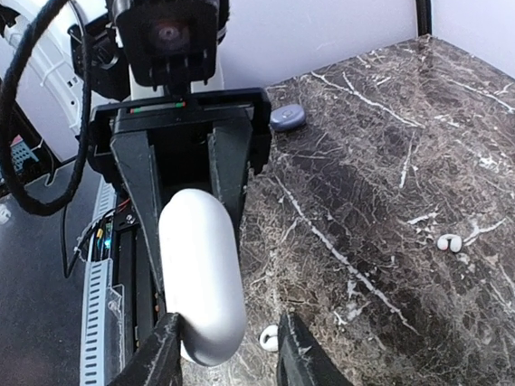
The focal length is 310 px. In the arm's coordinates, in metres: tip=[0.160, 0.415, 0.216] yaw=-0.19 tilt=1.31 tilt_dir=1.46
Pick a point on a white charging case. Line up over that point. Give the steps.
White charging case: at (202, 268)
Going straight down, the gripper lands at: (236, 334)
Offset right in the image ≈ -0.009 m
Offset up in the image ≈ 0.023 m
Image right, in the arm's axes = (cos(yaw), sin(yaw)) = (cos(-0.19), sin(-0.19)) = (0.982, -0.189)
Image up, in the arm's axes = (-sin(yaw), cos(yaw)) = (0.189, 0.982)
Move = offset right * image right + offset up * image up = -0.009 * (0.982, -0.189) + 0.023 * (0.189, 0.982) = (-0.004, 0.024) m
New position = tip + move = (0.160, 0.415) + (-0.004, 0.024) = (0.156, 0.439) m
Length of the move = sqrt((-0.004)^2 + 0.024^2) = 0.024 m
Lined up before the move (within 0.02 m)? 0.024 >= 0.02, so no
